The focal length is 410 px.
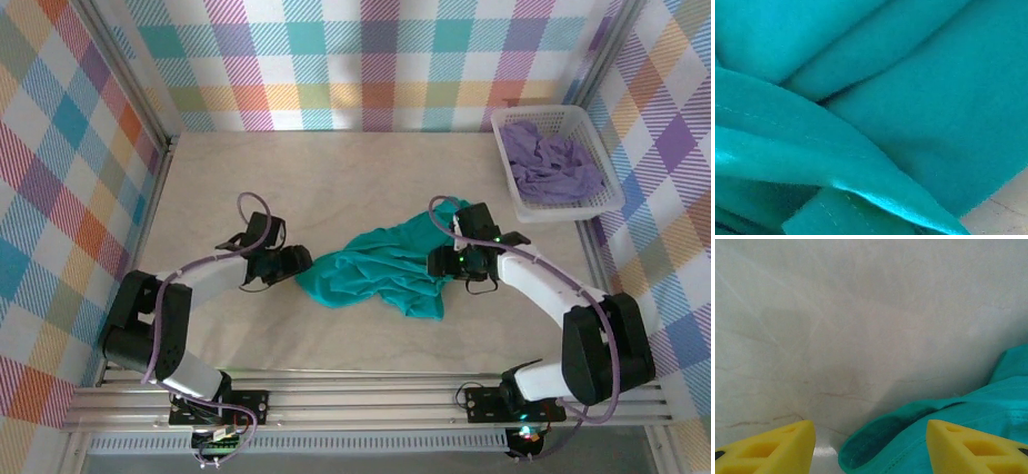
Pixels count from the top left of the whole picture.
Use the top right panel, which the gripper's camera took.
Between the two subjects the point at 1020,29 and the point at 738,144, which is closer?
the point at 738,144

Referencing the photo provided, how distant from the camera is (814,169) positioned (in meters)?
0.09

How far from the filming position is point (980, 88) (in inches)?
4.80

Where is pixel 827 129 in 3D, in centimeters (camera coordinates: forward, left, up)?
(11.0, 1.2, -0.3)

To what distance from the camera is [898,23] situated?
117mm

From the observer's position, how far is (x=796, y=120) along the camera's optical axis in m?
0.11

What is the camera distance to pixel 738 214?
0.383ft

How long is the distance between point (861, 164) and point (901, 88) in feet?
0.12

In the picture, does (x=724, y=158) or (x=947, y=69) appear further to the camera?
(x=947, y=69)

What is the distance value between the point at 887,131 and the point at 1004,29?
0.05 meters

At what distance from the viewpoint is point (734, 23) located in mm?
122

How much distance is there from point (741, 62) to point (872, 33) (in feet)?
0.13

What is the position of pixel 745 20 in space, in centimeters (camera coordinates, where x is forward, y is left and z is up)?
(12.1, 3.7, 2.8)

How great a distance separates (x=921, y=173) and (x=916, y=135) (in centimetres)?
1.2

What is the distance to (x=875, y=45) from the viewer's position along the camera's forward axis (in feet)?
0.39

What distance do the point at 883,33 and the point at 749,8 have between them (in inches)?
1.56

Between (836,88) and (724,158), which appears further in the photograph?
(836,88)

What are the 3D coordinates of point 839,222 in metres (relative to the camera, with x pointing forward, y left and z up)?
(0.099, 0.008, -0.026)

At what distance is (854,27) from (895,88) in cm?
2.2

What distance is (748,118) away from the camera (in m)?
0.11

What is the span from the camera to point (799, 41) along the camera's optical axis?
116 millimetres
